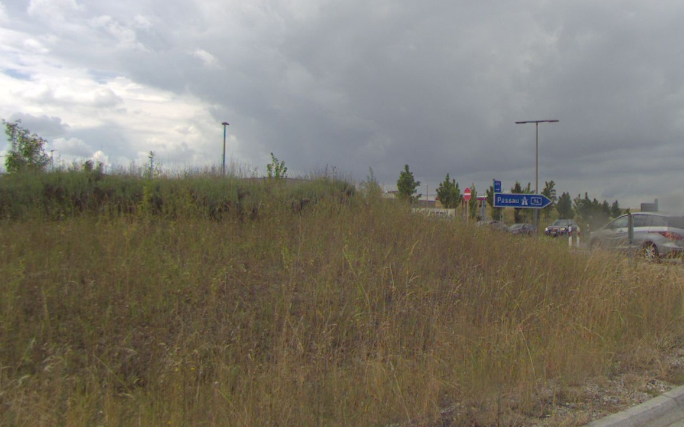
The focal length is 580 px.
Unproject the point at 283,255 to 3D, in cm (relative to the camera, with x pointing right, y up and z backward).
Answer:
(-70, -49, -725)

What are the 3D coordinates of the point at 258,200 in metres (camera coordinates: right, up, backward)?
(-1.38, 0.21, -9.89)

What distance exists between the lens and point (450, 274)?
6965 mm

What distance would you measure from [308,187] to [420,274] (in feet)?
16.0

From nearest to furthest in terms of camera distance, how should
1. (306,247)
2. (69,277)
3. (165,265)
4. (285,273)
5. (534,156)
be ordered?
(165,265) < (69,277) < (285,273) < (306,247) < (534,156)

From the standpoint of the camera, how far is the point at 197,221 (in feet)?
26.4

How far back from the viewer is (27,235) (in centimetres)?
745

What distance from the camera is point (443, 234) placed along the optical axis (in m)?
9.58

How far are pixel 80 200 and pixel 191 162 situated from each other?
3.08m

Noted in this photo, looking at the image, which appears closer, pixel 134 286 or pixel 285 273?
pixel 134 286

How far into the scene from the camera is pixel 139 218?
8.54 meters

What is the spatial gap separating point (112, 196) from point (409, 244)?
187 inches

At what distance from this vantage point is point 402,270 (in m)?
7.53

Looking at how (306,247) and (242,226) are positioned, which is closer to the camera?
(306,247)

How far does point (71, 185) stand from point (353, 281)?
5.03m

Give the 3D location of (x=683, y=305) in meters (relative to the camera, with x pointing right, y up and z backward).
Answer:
(4.34, -1.12, -7.05)

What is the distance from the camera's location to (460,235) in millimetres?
10786

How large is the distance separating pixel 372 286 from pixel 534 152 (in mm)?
29263

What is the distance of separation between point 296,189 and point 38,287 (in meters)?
6.65

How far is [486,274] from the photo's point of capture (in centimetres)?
752

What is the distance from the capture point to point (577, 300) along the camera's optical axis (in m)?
8.19

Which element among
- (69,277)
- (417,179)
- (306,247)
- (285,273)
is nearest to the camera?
(69,277)

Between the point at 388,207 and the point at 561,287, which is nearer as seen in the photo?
the point at 561,287
